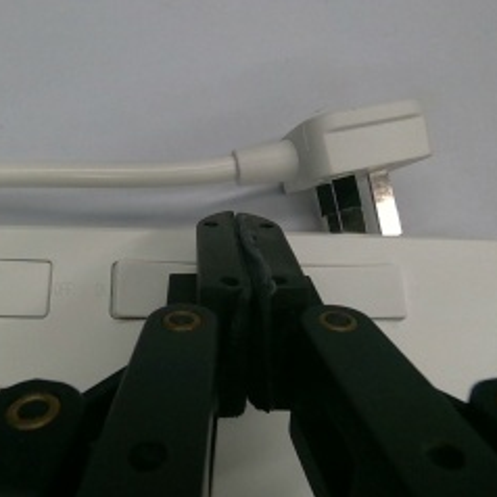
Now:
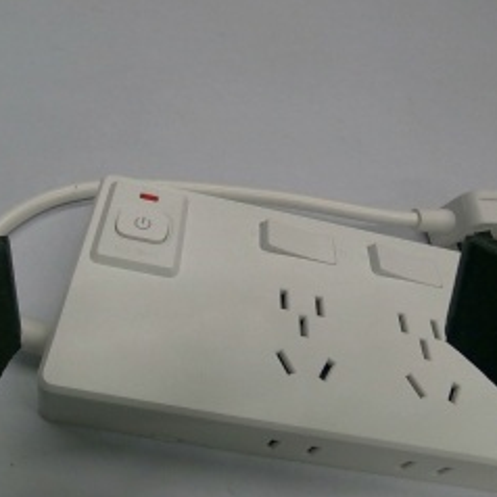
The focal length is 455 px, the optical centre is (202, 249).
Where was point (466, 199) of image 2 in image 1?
[309, 131]
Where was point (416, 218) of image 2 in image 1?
[233, 168]
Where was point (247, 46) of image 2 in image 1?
out of view
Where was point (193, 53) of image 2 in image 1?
out of view
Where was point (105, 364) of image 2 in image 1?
out of view
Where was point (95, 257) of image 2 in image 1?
out of view
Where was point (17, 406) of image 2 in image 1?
out of view
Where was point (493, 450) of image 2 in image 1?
out of view
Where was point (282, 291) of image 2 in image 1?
out of view
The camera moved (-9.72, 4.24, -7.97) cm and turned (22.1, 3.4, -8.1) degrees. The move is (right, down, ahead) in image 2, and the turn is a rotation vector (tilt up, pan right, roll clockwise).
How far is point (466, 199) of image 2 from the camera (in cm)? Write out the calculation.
In image 1: (309, 131)
Lens distortion: small
Without the rotation = (309, 131) rotated by (-22.1, -3.4, 8.1) degrees = (282, 323)
Shift in x = 282 - 466 = -184 px
Pixels from centre = 282 - 202 = 80 px
Depth = (focal length * move right - pixels from centre * move ahead) / shift = (455 * (-9.72) - 80 * (-7.97)) / (-184) = (-4422.6 - (-637.6)) / (-184) = -3785 / (-184) = 20.6 cm
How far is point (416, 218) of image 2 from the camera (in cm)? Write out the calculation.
In image 1: (233, 168)
Lens distortion: small
Without the rotation = (233, 168) rotated by (-22.1, -3.4, 8.1) degrees = (204, 349)
Shift in x = 204 - 416 = -212 px
Pixels from centre = 204 - 202 = 2 px
Depth = (focal length * move right - pixels from centre * move ahead) / shift = (455 * (-9.72) - 2 * (-7.97)) / (-212) = (-4422.6 - (-15.94)) / (-212) = -4406.66 / (-212) = 20.8 cm
